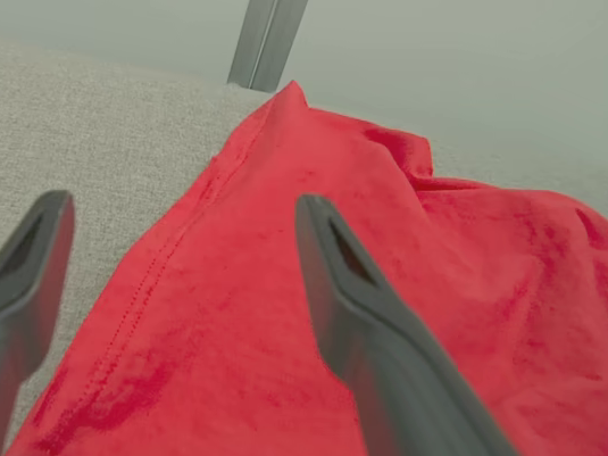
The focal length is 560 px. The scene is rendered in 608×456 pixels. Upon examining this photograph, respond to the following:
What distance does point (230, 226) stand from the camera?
270mm

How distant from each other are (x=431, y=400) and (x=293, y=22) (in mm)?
710

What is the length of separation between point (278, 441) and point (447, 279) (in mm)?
122

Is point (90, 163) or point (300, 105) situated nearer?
point (90, 163)

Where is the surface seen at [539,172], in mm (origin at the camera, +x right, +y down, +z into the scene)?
(182, -46, 490)

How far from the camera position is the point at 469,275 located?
0.302 m

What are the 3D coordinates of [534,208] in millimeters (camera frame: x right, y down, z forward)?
(125, -12, 344)

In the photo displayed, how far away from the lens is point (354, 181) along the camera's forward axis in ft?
1.129

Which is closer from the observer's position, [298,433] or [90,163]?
[298,433]

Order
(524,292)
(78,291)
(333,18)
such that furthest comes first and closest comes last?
(333,18) > (524,292) > (78,291)

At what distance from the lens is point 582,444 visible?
0.793 feet

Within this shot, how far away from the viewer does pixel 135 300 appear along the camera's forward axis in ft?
0.684

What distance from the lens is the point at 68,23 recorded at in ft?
2.184

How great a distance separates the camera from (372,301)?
0.280 feet

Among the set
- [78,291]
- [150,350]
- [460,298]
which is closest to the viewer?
[150,350]

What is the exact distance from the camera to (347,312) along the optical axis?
0.280 ft

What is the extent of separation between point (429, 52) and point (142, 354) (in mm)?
685

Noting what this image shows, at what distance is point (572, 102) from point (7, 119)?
79.6cm

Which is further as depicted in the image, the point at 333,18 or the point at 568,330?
the point at 333,18

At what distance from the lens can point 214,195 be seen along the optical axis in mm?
295

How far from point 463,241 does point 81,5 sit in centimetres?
56.9

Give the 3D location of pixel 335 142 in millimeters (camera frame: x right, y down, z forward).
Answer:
(20, -57, 377)

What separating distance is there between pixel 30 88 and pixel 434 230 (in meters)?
0.263
